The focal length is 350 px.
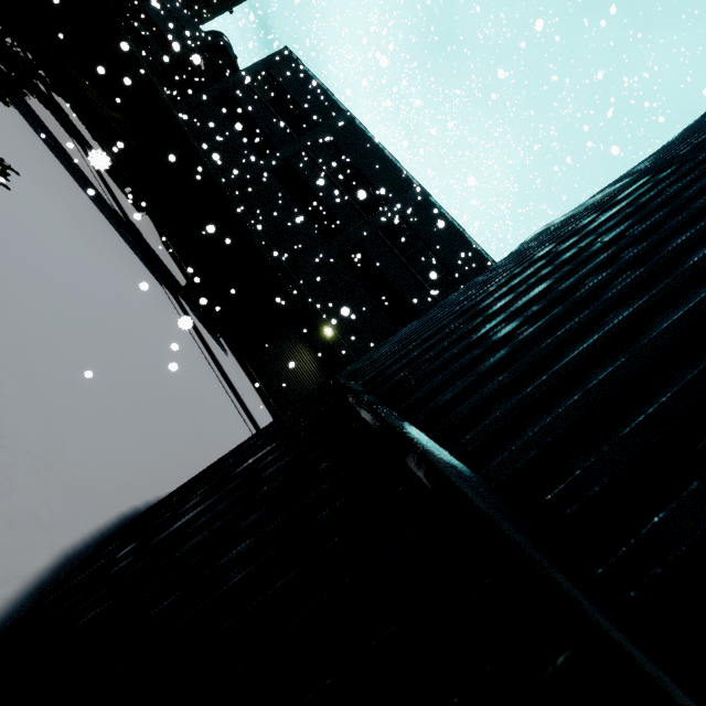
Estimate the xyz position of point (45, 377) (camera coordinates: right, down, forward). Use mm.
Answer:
(-3831, 310, 4402)

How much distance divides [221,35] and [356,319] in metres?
24.2

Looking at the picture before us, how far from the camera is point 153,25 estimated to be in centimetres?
2844

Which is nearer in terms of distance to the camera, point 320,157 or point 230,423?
point 230,423

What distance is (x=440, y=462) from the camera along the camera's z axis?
3.75 feet

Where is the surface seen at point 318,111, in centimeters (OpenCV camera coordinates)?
(-244, -1693, 2480)

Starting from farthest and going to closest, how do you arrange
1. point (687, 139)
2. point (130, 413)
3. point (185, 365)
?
point (185, 365) > point (130, 413) > point (687, 139)

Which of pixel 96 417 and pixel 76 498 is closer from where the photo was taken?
pixel 76 498

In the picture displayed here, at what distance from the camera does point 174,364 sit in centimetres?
690

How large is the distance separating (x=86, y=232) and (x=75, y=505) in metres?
8.91

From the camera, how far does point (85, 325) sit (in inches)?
244

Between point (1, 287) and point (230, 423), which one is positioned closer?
point (1, 287)

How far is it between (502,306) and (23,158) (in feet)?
39.7

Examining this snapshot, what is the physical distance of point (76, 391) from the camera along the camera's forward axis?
15.7 feet

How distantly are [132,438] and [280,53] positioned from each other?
104 feet

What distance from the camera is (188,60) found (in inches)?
1016

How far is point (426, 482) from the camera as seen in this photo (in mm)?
1165

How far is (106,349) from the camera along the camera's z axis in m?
6.34

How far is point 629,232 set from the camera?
2.06m

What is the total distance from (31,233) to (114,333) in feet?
7.37

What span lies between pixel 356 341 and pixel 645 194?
57.3 ft

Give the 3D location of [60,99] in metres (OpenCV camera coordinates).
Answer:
(-15.28, -13.21, 18.42)

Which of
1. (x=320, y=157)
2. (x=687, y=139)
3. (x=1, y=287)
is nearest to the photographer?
(x=687, y=139)
